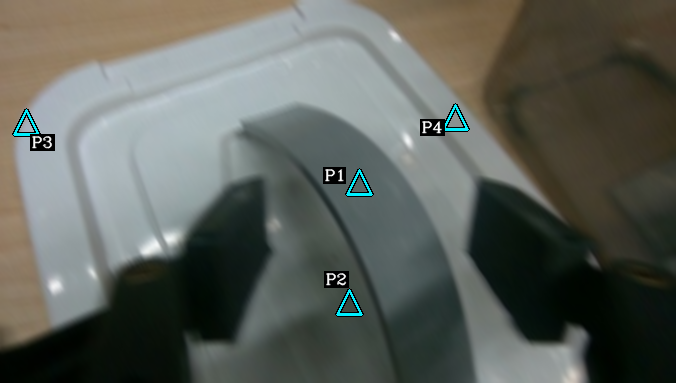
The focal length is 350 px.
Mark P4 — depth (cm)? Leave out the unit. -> 16.2
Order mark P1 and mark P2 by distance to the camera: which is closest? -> mark P1
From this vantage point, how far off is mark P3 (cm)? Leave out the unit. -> 14.1
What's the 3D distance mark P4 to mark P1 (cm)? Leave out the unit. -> 9.2
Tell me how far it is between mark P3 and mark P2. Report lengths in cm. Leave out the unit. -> 15.0
